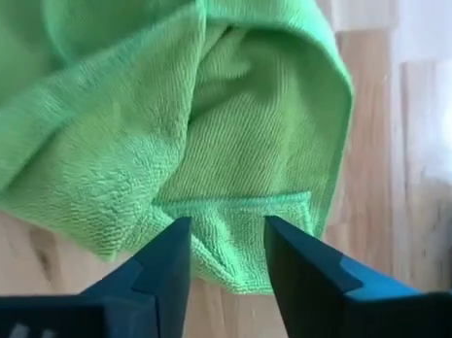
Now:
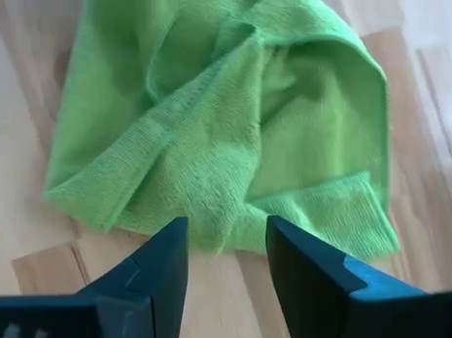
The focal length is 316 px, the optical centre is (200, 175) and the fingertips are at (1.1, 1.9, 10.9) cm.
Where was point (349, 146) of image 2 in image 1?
[295, 160]
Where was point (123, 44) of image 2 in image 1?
out of view
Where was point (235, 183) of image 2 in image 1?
[144, 182]
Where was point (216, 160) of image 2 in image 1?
[125, 152]
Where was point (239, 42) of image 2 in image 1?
[175, 9]
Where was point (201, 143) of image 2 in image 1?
[110, 128]
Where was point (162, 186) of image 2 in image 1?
[50, 173]
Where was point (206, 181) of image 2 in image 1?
[107, 174]
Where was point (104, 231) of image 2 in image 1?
out of view
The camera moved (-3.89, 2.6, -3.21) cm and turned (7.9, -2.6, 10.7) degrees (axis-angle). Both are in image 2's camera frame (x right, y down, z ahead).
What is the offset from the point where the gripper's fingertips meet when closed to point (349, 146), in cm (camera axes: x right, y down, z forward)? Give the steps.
In image 1: (295, 160)
Lens distortion: small
With the camera's turn undone = (295, 160) rotated by (-7.9, 2.6, -10.7) degrees = (310, 184)
Shift in x = 310 - 349 = -39 px
Pixels from centre = 310 - 200 = 110 px
Depth = (focal length * move right - pixels from centre * move ahead) / shift = (316 * (-3.89) - 110 * (-3.21)) / (-39) = (-1229.24 - (-353.1)) / (-39) = -876.14 / (-39) = 22.5 cm
Right of the camera = (x - centre x) * depth / focal length = (349 - 200) * 22.5 / 316 = 10.6 cm
Down from the camera = (y - centre y) * depth / focal length = (146 - 175) * 22.5 / 316 = -2.1 cm
From the fingertips = (right, down, depth) - fingertips = (10.6, -2.1, 22.5) - (1.1, 1.9, 10.9) = (9.5, -4.0, 11.6) cm
If I closed now, would that point be between the fingertips? no
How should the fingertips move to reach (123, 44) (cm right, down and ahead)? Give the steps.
In image 1: out of view, so can't triangulate
Depth by eye ~ 20.3 cm
Right of the camera = (x - centre x) * depth / focal length = (123 - 200) * 20.3 / 316 = -4.9 cm
Down from the camera = (y - centre y) * depth / focal length = (44 - 175) * 20.3 / 316 = -8.4 cm
From the fingertips = (right, down, depth) - fingertips = (-4.9, -8.4, 20.3) - (1.1, 1.9, 10.9) = (-6.0, -10.3, 9.4) cm
If I closed now, would that point be between the fingertips? no
